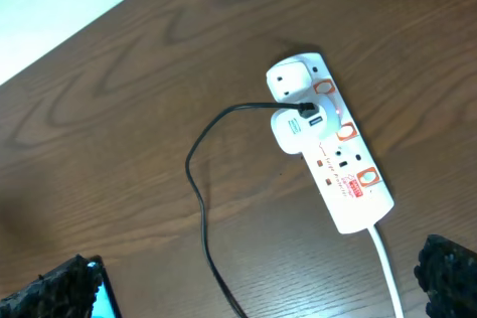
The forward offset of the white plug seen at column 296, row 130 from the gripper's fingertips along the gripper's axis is 24.5 cm.
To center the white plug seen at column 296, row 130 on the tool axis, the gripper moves 5.3 cm right and 4.5 cm down.
